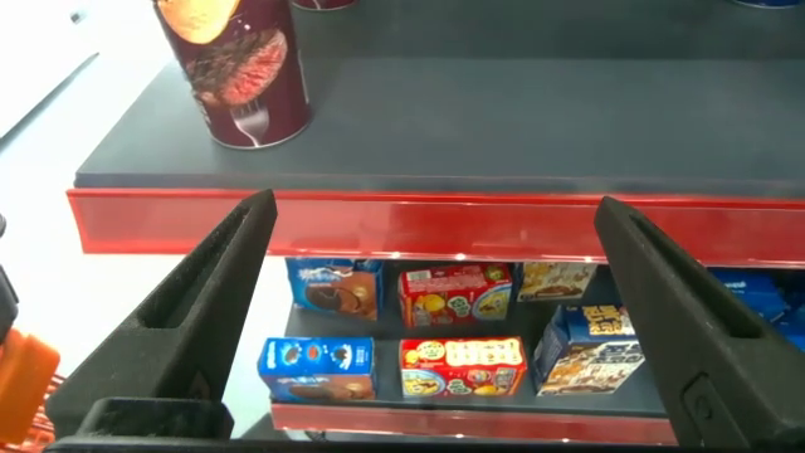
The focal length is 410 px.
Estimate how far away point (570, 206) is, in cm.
21.7
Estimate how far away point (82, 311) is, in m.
1.30
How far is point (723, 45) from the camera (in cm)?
31.9
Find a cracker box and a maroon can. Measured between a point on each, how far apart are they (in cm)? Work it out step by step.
Cracker box: pixel (450, 366), depth ≈ 48.1 cm
Maroon can: pixel (230, 35), depth ≈ 19.4 cm
Gap across the image ≈ 28.7 cm
Depth gap = 48.1 - 19.4 = 28.7 cm
Distance = √(gap across the image² + depth gap²) = √(28.7² + 28.7²) = 40.6 cm
